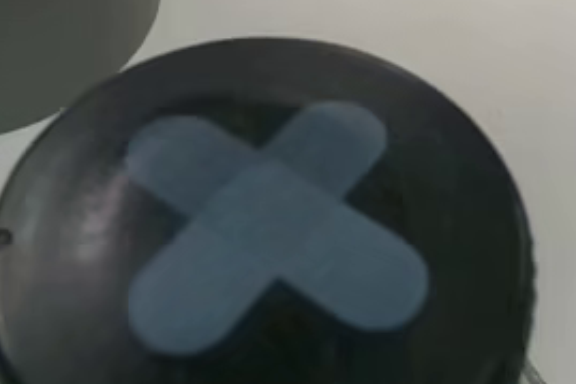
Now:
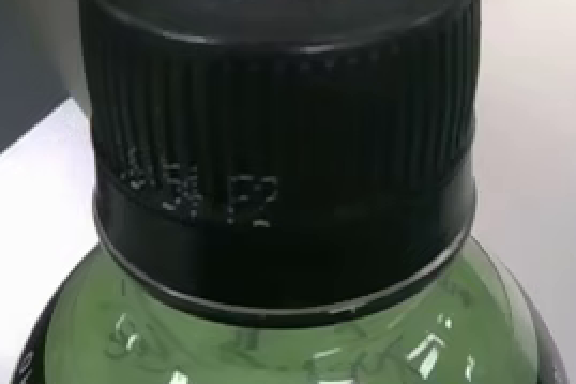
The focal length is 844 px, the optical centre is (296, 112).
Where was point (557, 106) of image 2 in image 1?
[368, 10]
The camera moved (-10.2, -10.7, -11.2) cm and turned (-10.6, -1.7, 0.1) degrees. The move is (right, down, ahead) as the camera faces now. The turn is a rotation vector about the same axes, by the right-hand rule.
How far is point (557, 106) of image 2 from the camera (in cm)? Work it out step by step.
In image 1: (368, 10)
Lens distortion: small
With the camera's turn undone = (368, 10) rotated by (10.6, 1.7, -0.1) degrees = (397, -155)
Parallax in y = -155 - 106 = -261 px
Pixels from centre = -155 - 112 = -267 px
Depth = (focal length * move down - pixels from centre * move ahead) / parallax = (844 * (-10.7) - (-267) * (-11.2)) / (-261) = (-9030.8 - 2990.4) / (-261) = -12021.2 / (-261) = 46.1 cm
